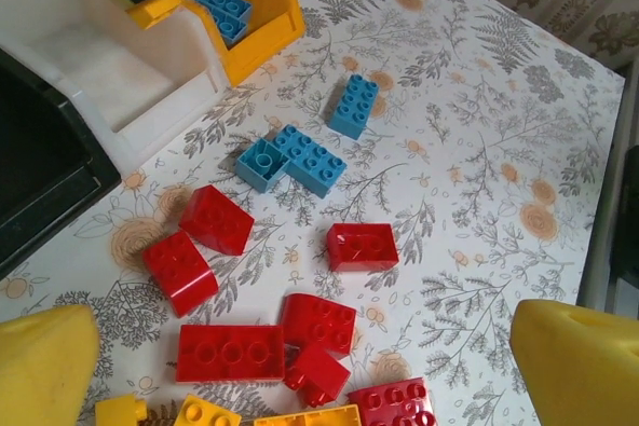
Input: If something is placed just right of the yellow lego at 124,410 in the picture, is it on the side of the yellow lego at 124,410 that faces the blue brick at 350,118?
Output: yes
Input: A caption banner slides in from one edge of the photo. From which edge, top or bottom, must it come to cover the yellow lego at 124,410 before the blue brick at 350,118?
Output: bottom
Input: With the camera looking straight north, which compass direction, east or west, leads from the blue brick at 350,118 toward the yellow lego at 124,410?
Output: west
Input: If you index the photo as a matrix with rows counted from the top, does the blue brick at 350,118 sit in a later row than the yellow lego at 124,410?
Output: no
